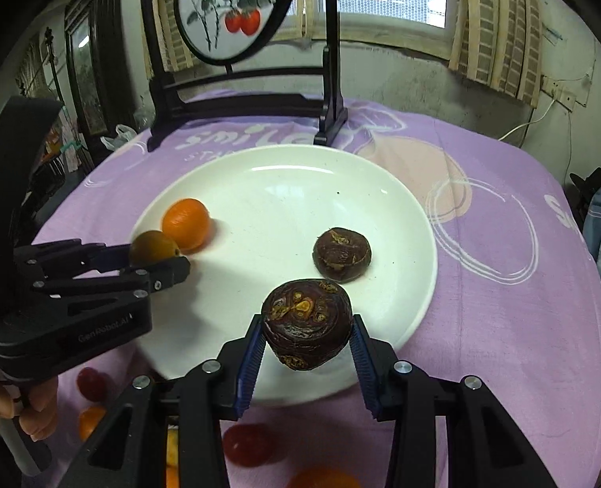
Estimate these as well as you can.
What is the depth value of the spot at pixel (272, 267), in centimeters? About 18.6 cm.
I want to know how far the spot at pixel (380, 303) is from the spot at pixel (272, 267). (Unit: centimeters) About 8.5 cm.
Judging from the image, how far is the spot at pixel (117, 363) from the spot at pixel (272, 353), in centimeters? About 13.4 cm.
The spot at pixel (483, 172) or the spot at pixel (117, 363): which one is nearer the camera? The spot at pixel (117, 363).
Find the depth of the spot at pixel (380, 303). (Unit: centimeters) About 15.6 cm.
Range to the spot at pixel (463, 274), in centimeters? About 16.8 cm.
